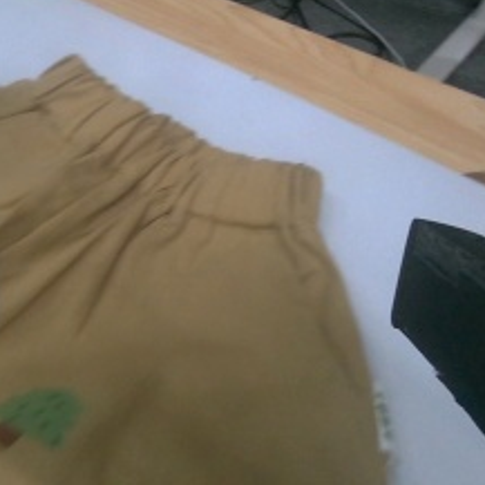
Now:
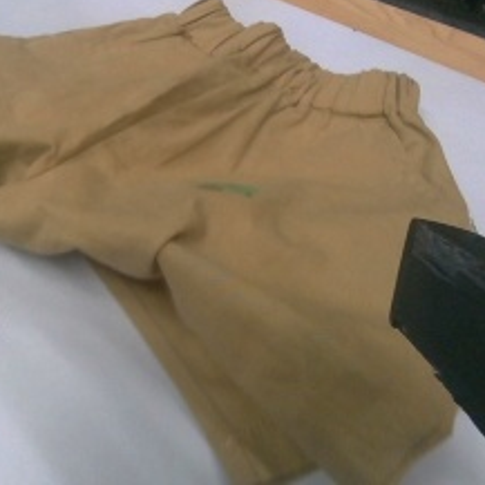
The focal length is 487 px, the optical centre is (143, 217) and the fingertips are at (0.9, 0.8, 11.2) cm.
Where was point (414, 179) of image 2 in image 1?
[309, 335]
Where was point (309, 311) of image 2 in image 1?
out of view
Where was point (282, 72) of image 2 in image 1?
[152, 167]
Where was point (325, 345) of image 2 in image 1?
out of view
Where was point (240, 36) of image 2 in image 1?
[102, 116]
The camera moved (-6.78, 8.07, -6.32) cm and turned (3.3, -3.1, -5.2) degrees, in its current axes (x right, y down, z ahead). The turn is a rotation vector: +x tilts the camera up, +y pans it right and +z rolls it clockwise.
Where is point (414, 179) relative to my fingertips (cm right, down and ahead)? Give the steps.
Match in image 1: (309, 335)
Lens distortion: small
Without the rotation = (309, 335) rotated by (-3.3, 3.1, 5.2) degrees = (329, 384)
Shift in y = 384 - 179 = 205 px
Pixels from centre = 384 - 217 = 167 px
Depth = (focal length × move down - pixels from centre × move ahead) / shift = (487 × 8.07 - 167 × (-6.32)) / 205 = (3930.09 - (-1055.44)) / 205 = 4985.53 / 205 = 24.3 cm
Right of the camera ≈ 13.7 cm
Down from the camera ≈ -1.9 cm
Offset = (right, down, depth) - fingertips = (13.7, -1.9, 24.3) - (0.9, 0.8, 11.2) = (12.8, -2.7, 13.1) cm
If I closed now, would that point be between the fingertips? no
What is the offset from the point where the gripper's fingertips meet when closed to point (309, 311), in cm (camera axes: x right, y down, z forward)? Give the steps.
Match in image 1: out of view, so can't triangulate
Depth by eye ≈ 18.8 cm
Right of the camera = (x - centre x) × depth / focal length = (309 - 143) × 18.8 / 487 = 6.4 cm
Down from the camera = (y - centre y) × depth / focal length = (311 - 217) × 18.8 / 487 = 3.6 cm
Offset = (right, down, depth) - fingertips = (6.4, 3.6, 18.8) - (0.9, 0.8, 11.2) = (5.5, 2.8, 7.6) cm
If I closed now, would that point be between the fingertips? no
